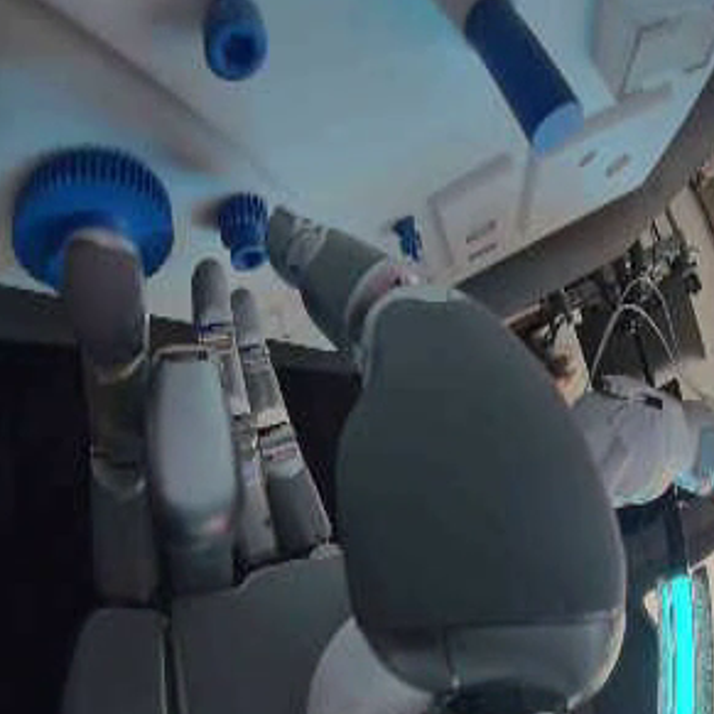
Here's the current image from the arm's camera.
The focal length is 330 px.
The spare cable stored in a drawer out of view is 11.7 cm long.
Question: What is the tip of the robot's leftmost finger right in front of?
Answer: A big blue toothed wheel

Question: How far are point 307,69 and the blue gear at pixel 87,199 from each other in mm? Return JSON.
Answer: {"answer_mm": 77}

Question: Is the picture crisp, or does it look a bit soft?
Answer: Soft and slightly blurry

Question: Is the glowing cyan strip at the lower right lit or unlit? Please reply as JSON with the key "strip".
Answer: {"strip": "lit"}

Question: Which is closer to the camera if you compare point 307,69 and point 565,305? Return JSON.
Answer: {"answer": "point 307,69"}

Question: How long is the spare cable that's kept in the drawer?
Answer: 11.7 cm

